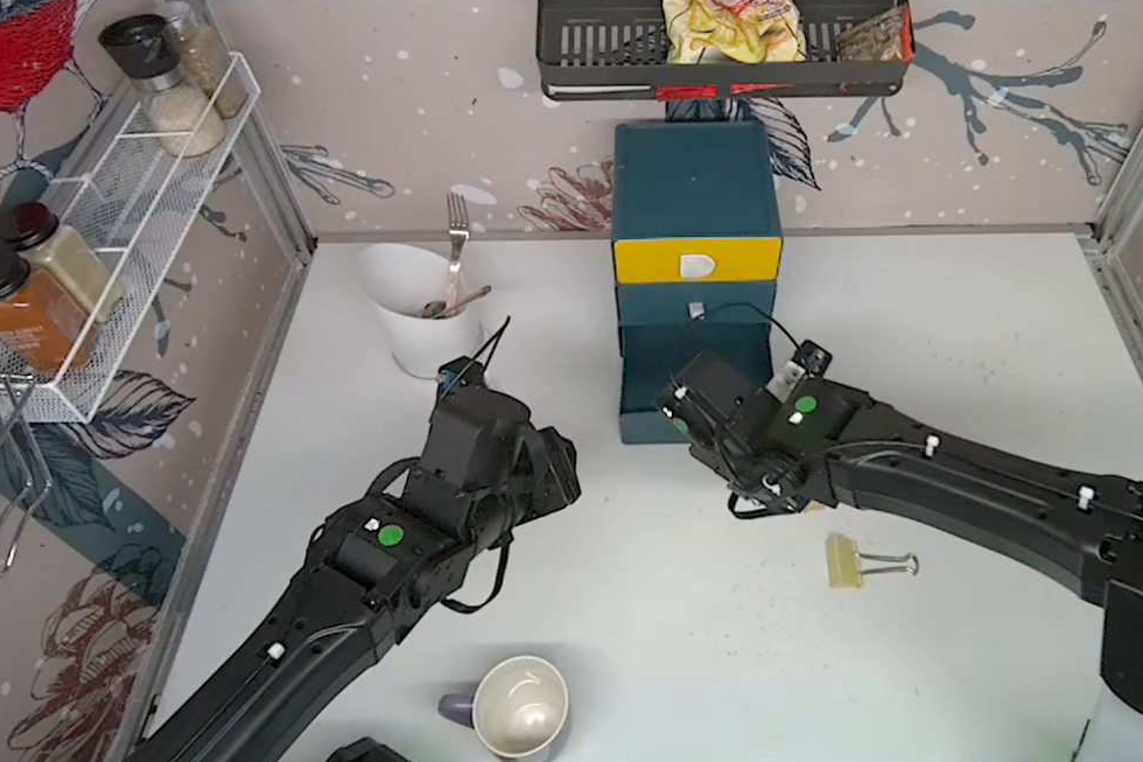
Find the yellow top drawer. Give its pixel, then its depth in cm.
(702, 259), 93.7 cm
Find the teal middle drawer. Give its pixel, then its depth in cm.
(741, 301), 100.7 cm
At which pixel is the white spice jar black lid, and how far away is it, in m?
(145, 48), 0.787 m
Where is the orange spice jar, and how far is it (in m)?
(43, 327), 0.654 m
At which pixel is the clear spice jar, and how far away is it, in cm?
(207, 63), 86.6 cm
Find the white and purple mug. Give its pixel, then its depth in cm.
(518, 707), 81.7 cm
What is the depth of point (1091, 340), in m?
1.11
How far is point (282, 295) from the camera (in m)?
1.23
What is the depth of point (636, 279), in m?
0.96
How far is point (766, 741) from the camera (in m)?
0.81
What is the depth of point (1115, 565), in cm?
45.7
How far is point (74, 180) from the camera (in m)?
0.78
